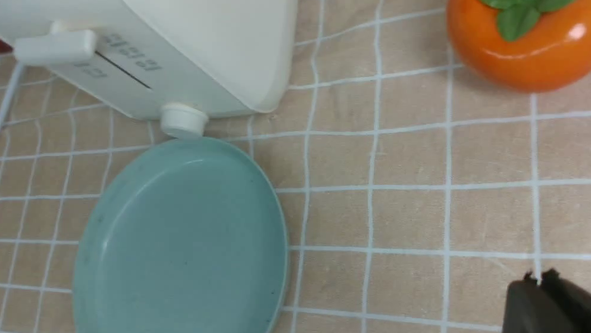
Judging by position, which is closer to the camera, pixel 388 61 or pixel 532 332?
pixel 532 332

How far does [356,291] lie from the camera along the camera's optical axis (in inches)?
12.70

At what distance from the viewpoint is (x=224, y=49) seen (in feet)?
1.043

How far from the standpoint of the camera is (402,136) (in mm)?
339

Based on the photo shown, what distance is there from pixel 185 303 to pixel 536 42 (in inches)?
10.65

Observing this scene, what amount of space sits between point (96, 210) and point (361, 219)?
21.4 centimetres

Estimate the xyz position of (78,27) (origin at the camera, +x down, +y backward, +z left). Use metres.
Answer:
(-0.071, -0.291, 0.111)

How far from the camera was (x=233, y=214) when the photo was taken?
373 millimetres

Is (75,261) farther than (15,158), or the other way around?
(15,158)

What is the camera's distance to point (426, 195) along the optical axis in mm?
319

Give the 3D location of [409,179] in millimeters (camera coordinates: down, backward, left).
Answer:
(8, -327, -70)

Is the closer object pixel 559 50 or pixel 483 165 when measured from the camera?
pixel 559 50

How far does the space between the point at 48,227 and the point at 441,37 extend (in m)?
0.364

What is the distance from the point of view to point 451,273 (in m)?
0.298

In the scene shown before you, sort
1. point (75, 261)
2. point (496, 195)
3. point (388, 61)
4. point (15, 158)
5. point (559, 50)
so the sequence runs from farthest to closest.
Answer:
point (15, 158), point (75, 261), point (388, 61), point (496, 195), point (559, 50)

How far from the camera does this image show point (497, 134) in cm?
30.8

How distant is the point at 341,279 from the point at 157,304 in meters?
0.139

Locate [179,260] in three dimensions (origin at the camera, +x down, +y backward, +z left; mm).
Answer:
(67, -385, 82)

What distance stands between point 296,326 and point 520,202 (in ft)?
0.504

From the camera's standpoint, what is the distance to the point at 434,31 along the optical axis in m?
0.348

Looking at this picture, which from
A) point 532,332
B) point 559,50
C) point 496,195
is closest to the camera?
point 532,332

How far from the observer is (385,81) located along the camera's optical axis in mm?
358

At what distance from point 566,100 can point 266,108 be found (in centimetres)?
18.6
